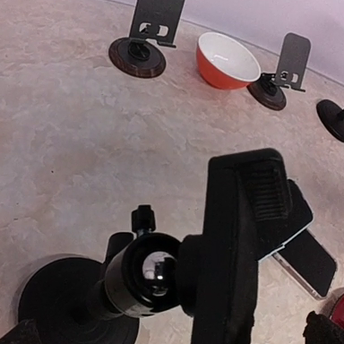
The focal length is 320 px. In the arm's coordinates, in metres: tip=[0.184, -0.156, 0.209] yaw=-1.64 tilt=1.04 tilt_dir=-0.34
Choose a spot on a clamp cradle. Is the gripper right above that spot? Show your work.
Clamp cradle: at (240, 272)
Going straight down, the gripper lands at: (173, 338)
Offset right in the picture ≈ 0.008 m
Offset up in the picture ≈ 0.016 m
Picture right, in the arm's axes = (cos(yaw), sin(yaw)) = (cos(-1.64), sin(-1.64)) = (-0.069, -0.998)
Picture up, in the arm's axes = (-sin(yaw), cos(yaw)) = (0.998, -0.069)
Move = offset right × picture right + offset up × picture up = 0.008 × (-0.069, -0.998) + 0.016 × (0.998, -0.069) = (0.015, -0.009) m
Target = tip + move = (0.184, -0.156) + (0.015, -0.009) = (0.199, -0.165) m
Distance to move = √(0.015² + (-0.009)²) = 0.017 m
Lined up (within 0.02 m)? 0.017 < 0.02, so yes
